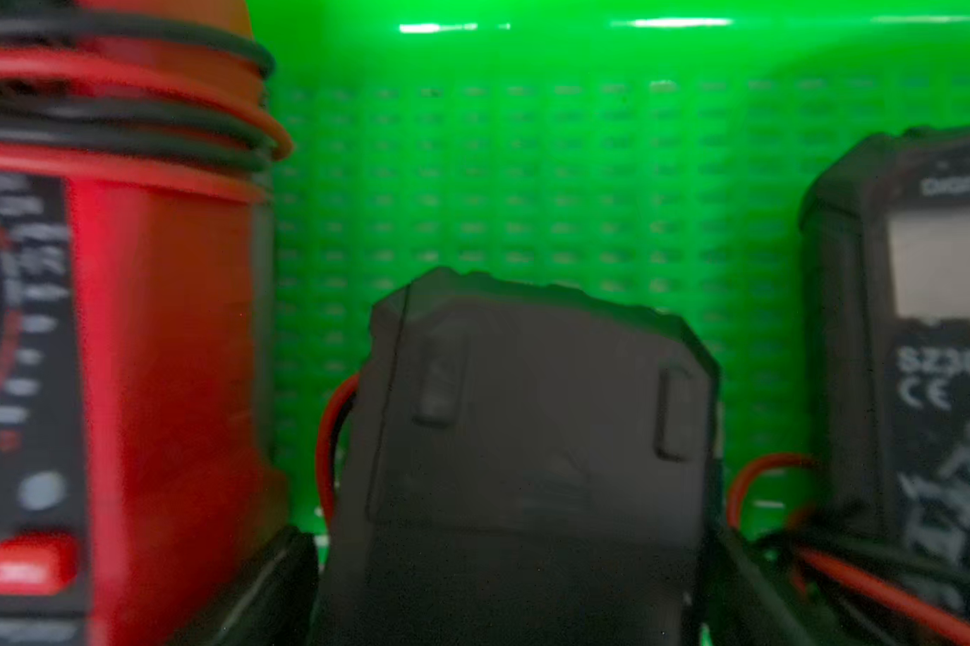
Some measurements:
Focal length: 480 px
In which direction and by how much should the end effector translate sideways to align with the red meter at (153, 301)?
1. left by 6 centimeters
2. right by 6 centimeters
1.
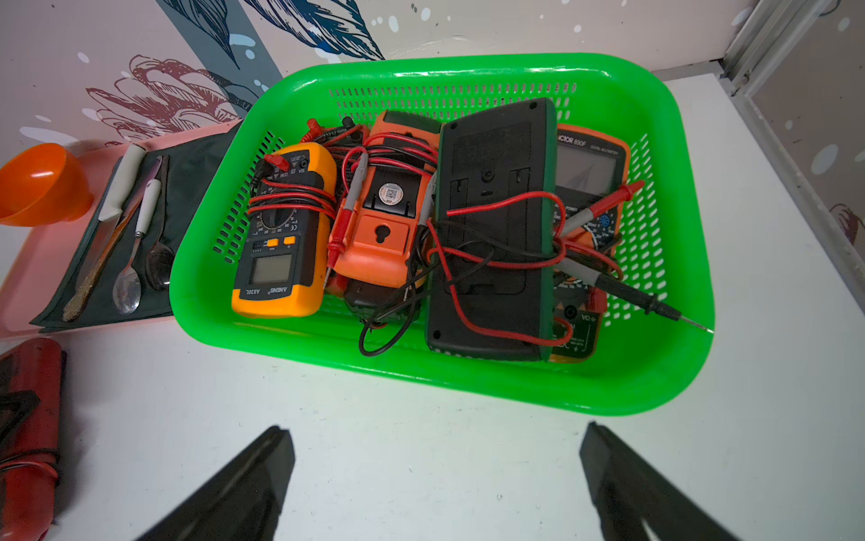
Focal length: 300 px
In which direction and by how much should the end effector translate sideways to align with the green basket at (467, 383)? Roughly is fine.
Right by 2 centimeters.
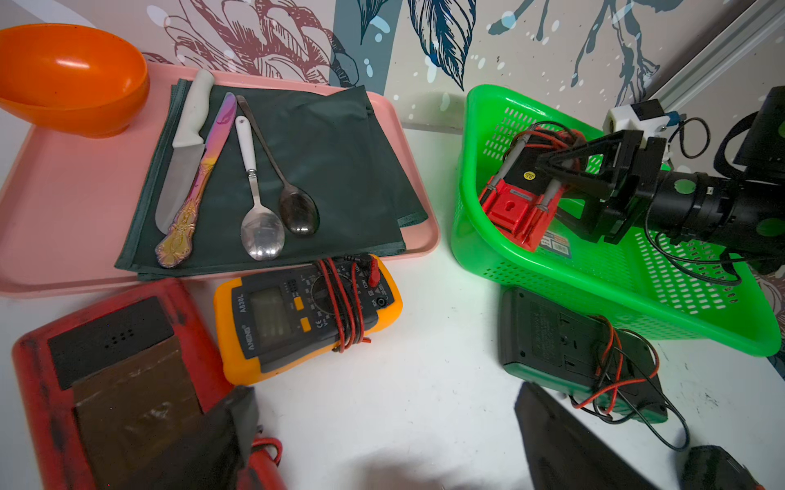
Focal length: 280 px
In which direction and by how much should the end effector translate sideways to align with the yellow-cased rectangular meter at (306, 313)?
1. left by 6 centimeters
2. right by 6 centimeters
1.
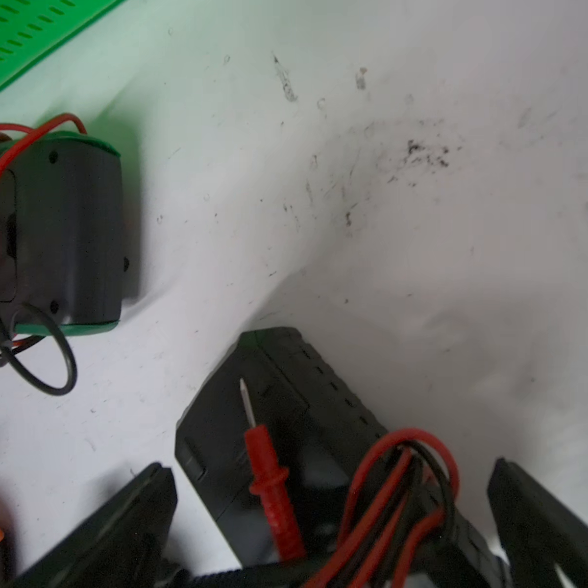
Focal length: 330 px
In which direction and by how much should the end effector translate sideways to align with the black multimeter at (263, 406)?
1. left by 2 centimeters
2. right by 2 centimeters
1.
